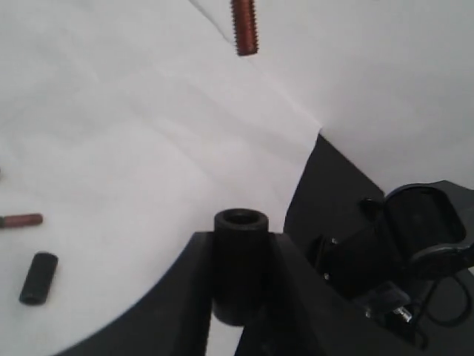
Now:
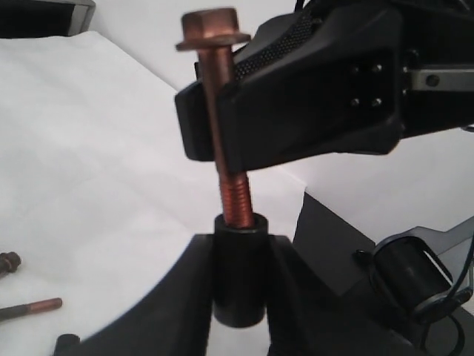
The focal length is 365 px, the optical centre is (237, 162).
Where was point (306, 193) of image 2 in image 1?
[320, 135]
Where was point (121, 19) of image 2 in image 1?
out of view
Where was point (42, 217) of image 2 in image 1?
[27, 127]
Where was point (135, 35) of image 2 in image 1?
out of view
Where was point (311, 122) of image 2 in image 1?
moved
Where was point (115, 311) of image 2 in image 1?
[101, 234]
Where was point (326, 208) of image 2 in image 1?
[338, 152]
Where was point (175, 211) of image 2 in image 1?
[175, 138]
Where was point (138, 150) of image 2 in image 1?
[141, 69]
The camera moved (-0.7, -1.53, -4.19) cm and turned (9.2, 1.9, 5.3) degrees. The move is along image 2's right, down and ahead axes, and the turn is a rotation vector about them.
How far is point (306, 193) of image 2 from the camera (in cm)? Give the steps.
Match in image 1: (320, 135)
Lens distortion: small
Corrected for the turn = (320, 135) rotated by (-9.2, -1.9, -5.3) degrees = (307, 187)
Disparity in y = 187 − 193 = -6 px, too small to triangulate
Depth ≈ 75.6 cm
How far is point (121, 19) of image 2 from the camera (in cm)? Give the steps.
Match in image 1: out of view, so can't triangulate
Depth ≈ 76.4 cm
